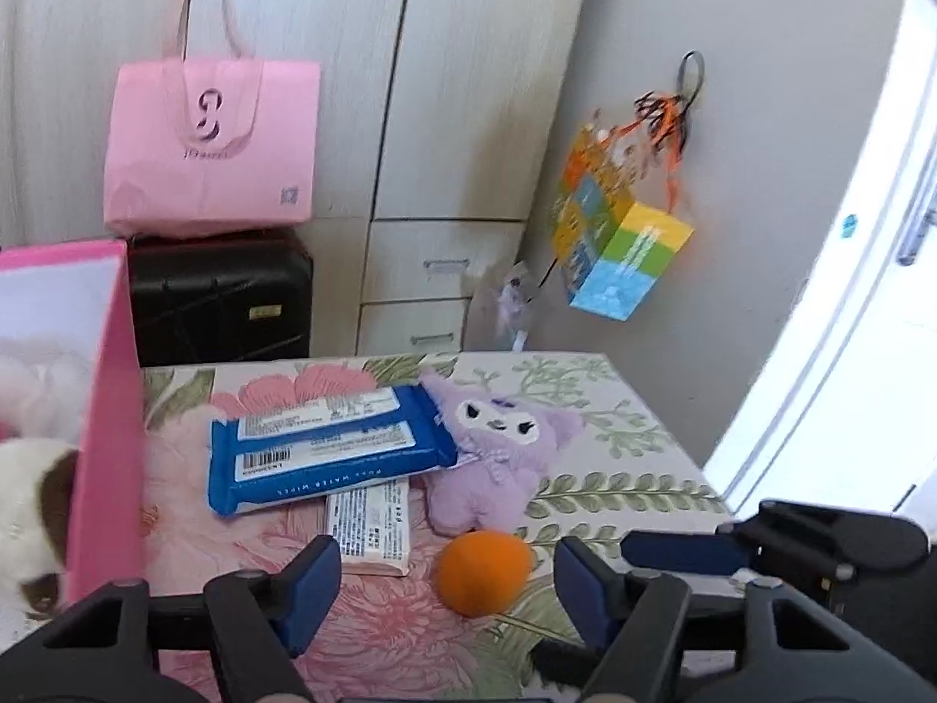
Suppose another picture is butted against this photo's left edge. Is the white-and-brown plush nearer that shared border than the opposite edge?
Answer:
Yes
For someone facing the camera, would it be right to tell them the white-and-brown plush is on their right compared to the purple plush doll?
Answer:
Yes
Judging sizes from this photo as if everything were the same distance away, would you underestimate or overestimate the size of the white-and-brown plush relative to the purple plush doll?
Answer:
Overestimate
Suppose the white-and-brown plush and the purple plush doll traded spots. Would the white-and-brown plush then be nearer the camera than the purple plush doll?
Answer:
No
